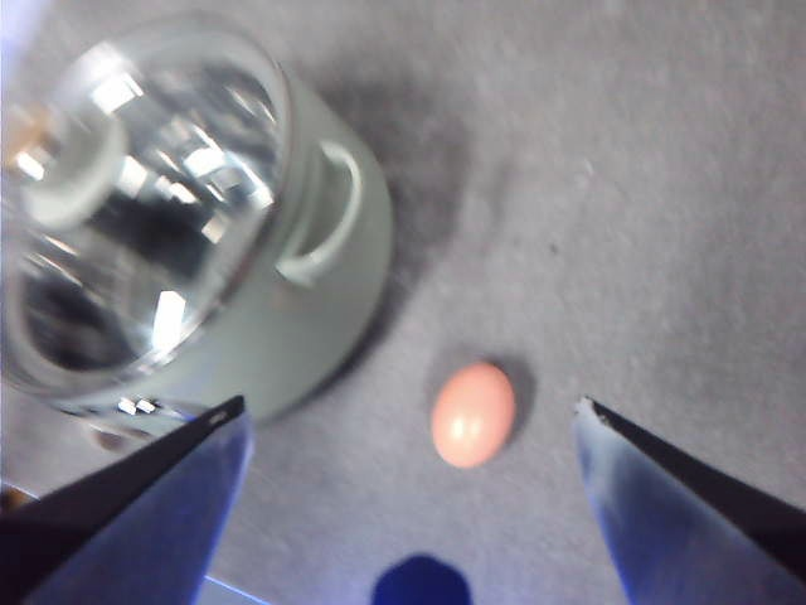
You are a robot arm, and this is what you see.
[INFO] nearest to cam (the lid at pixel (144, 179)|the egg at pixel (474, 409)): egg
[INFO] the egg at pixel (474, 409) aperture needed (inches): 1.8
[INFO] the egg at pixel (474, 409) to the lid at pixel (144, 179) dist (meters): 0.281
